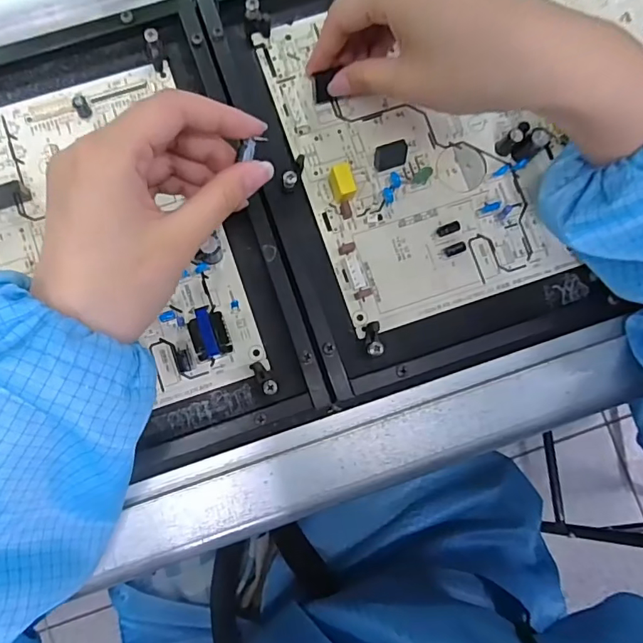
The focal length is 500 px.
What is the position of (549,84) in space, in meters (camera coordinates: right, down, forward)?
(0.100, -0.106, 0.243)

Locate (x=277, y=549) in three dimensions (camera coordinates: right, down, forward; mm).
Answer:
(-38, 188, 402)

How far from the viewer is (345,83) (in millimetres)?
293

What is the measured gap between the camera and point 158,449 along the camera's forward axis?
0.874 feet

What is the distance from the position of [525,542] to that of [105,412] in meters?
0.399

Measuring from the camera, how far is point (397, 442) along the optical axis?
28.1 cm

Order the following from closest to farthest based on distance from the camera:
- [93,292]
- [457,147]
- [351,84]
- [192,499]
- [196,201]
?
[93,292]
[196,201]
[192,499]
[351,84]
[457,147]

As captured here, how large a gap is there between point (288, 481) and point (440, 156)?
0.215 m

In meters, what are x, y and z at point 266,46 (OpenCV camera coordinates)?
(-0.036, -0.171, 0.313)

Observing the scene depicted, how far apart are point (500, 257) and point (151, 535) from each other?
10.12 inches

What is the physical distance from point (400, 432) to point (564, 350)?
0.357ft

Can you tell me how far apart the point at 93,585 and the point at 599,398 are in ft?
0.968

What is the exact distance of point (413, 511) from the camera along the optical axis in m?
0.427

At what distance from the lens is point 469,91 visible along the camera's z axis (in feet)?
0.837

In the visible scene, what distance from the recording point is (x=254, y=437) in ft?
0.912

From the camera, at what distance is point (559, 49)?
0.234 metres

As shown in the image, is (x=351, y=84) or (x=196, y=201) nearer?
(x=196, y=201)

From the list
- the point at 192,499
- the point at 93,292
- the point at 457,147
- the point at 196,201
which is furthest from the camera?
the point at 457,147

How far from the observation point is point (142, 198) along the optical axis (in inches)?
7.51

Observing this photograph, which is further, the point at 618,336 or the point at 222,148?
the point at 618,336

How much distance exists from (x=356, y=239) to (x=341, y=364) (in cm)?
7.7

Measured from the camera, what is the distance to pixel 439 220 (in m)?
0.313

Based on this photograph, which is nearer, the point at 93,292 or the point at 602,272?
the point at 93,292
